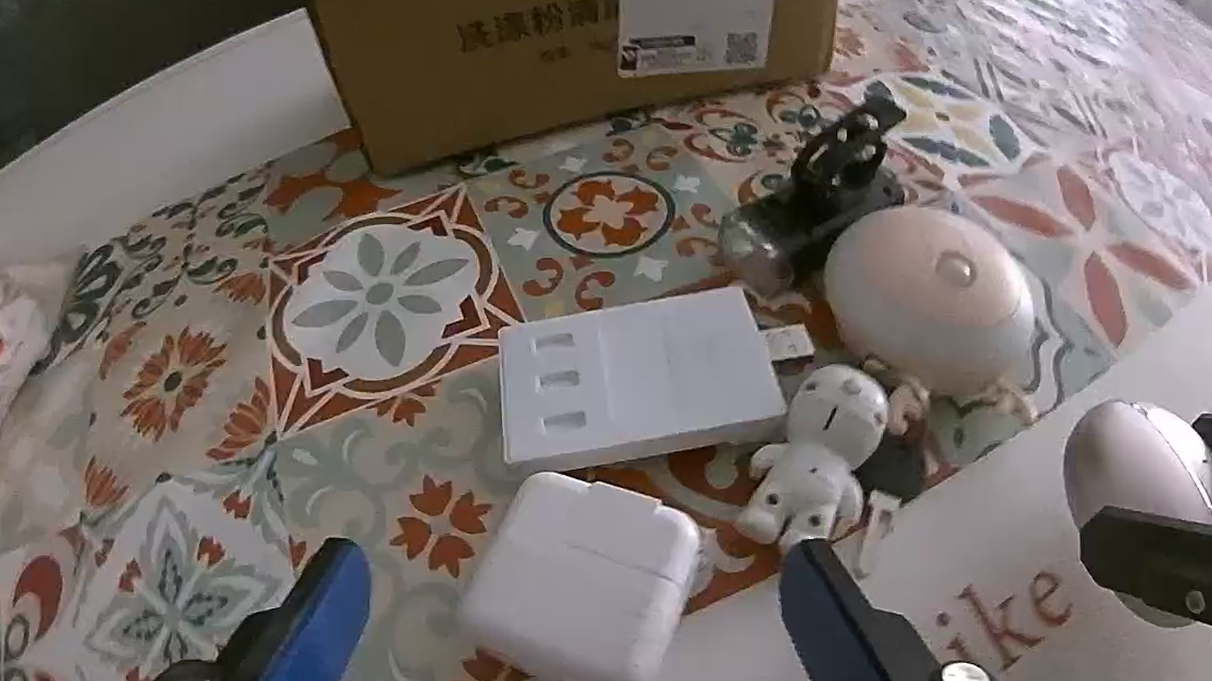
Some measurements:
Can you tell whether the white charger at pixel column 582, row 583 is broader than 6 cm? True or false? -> False.
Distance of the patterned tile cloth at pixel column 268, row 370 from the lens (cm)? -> The patterned tile cloth at pixel column 268, row 370 sits about 22.1 cm away.
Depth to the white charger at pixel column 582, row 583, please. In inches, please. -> The camera is 5.2 in from the white charger at pixel column 582, row 583.
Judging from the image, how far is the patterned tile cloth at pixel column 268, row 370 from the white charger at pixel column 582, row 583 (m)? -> Roughly 0.149 m.
